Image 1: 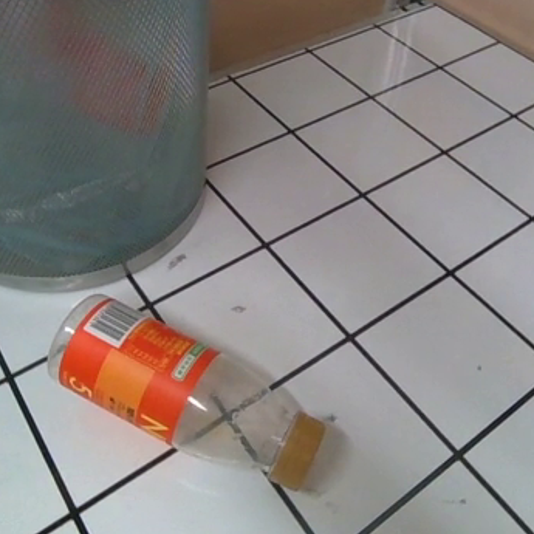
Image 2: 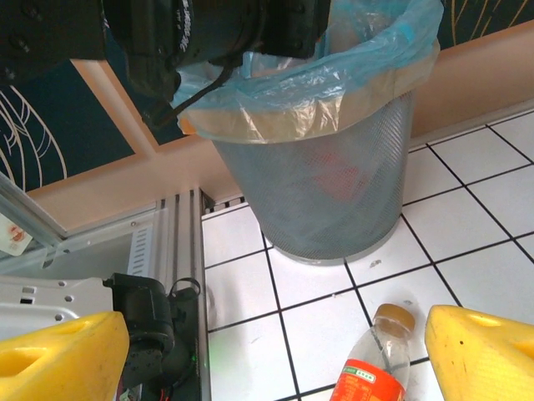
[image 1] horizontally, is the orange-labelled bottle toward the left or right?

Left.

